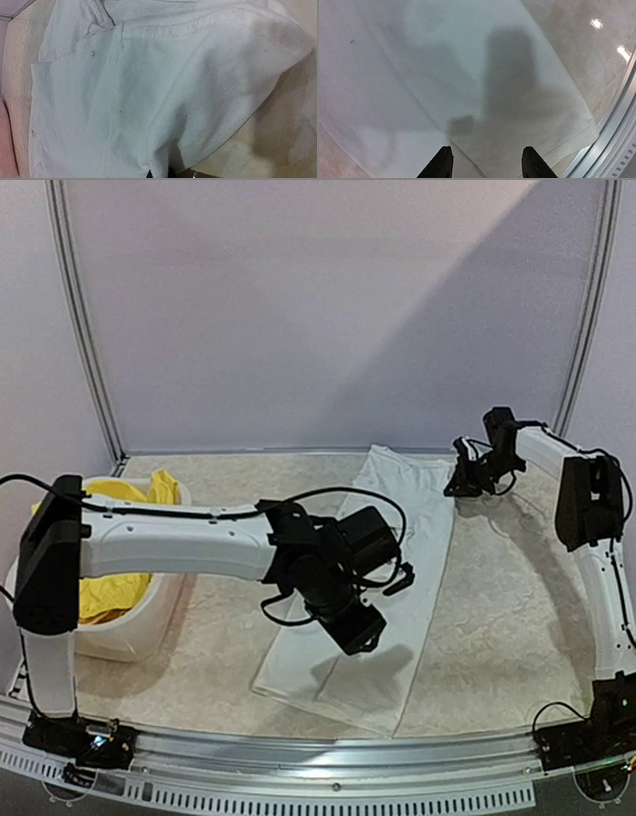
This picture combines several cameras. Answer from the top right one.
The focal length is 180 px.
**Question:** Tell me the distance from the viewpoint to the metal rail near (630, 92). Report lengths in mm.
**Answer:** 179

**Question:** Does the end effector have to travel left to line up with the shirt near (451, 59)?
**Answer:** Yep

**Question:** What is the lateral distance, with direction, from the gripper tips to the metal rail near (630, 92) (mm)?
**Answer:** 185 to the right

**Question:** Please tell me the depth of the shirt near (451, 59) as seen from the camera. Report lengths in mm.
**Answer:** 149

